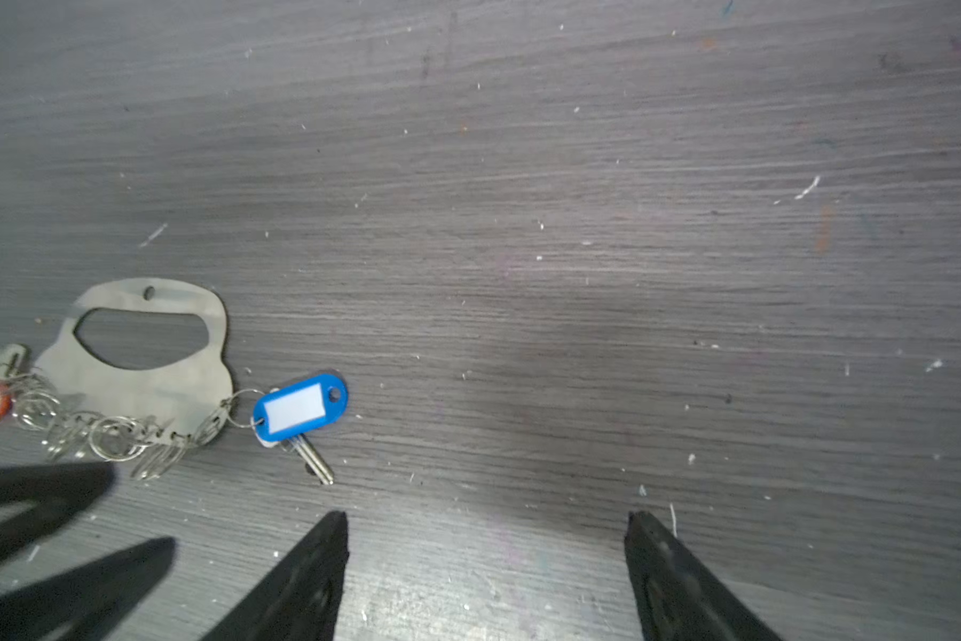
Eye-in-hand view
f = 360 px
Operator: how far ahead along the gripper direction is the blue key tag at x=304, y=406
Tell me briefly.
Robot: Looks like 74 millimetres.
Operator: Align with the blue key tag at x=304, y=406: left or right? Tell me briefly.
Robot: Left.
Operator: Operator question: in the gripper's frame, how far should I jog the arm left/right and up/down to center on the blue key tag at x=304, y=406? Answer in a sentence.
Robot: It's 85 millimetres to the left and 21 millimetres down in the gripper's frame.
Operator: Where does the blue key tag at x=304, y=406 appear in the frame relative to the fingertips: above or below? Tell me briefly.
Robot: In the frame, the blue key tag at x=304, y=406 is above the fingertips.
